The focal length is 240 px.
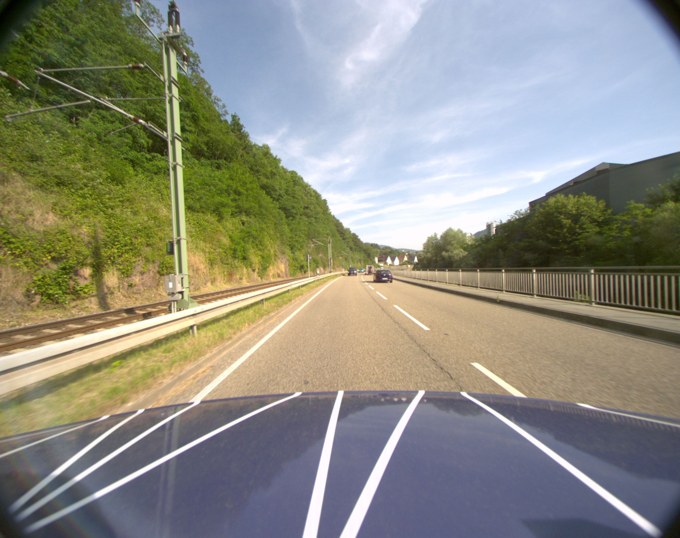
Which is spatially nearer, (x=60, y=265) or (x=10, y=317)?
(x=10, y=317)

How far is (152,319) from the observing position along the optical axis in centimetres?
907

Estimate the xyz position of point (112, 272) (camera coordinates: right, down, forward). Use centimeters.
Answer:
(-1208, 6, 1263)

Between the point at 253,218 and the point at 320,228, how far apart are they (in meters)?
43.3

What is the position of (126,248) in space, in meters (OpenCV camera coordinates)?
(-11.93, -1.28, 13.24)

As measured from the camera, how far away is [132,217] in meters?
15.1

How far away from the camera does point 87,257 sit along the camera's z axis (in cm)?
1121

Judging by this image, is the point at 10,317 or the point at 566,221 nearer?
the point at 10,317

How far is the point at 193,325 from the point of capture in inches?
179

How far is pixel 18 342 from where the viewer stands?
625 cm

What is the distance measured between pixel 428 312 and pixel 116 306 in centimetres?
1498

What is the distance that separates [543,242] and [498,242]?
9906 mm

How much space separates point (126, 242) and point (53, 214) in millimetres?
2775

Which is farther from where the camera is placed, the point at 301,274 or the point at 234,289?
the point at 301,274

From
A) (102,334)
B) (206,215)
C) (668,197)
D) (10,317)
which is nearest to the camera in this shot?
(102,334)

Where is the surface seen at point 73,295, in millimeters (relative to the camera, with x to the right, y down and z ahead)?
(-12463, 1111, 11104)

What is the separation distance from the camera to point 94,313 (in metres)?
11.0

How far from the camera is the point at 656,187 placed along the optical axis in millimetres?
32165

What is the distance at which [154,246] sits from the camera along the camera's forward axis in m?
15.1

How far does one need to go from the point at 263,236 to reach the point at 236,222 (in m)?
3.77

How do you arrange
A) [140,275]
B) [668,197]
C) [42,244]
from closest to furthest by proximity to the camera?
[42,244]
[140,275]
[668,197]

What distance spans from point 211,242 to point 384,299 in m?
18.3

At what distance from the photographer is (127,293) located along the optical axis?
13.3 metres
